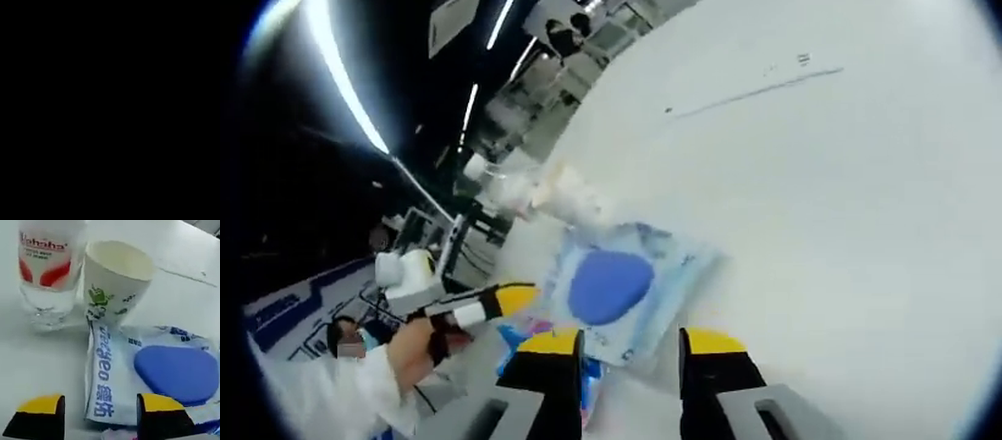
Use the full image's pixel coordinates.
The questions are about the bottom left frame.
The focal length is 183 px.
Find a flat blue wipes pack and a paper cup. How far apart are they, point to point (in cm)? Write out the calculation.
Flat blue wipes pack: at (173, 372), depth ≈ 17.0 cm
Paper cup: at (115, 287), depth ≈ 16.0 cm
Gap in the image plane ≈ 10.3 cm
Depth gap = 17.0 - 16.0 = 1.0 cm
Total distance = √(gap in the image plane² + depth gap²) = √(10.3² + 1.0²) = 10.3 cm
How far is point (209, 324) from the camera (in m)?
0.272
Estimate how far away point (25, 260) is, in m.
0.126
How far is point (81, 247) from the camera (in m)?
0.129
